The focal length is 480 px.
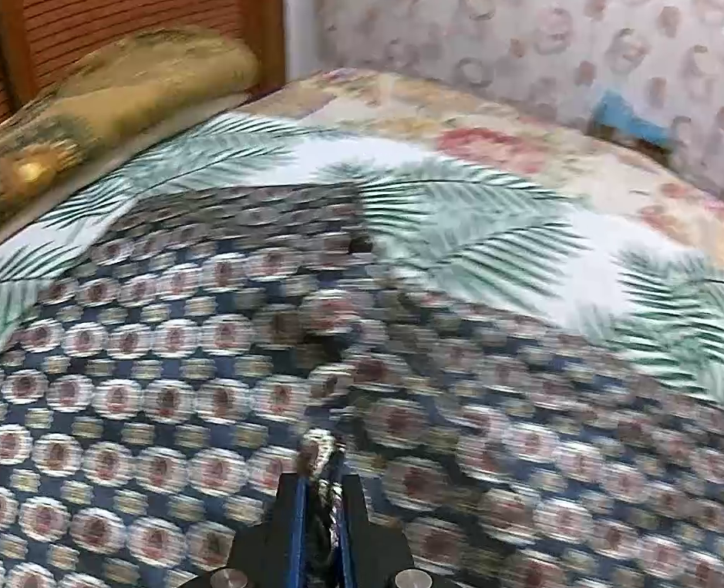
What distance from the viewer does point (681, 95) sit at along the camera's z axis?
4.566ft

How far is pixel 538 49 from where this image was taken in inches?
62.00

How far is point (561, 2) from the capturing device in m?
1.424

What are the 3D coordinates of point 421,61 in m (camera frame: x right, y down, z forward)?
(0.260, -0.978, 1.815)

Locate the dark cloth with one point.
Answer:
(137,383)

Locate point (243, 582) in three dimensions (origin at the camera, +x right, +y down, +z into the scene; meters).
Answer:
(-0.020, 0.048, 0.068)

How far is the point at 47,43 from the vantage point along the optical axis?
69.3 cm

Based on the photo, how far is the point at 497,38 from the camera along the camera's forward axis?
162.3cm

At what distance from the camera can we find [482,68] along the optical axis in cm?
172.3

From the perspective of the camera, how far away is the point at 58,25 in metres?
0.700

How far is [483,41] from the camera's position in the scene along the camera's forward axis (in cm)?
165.4
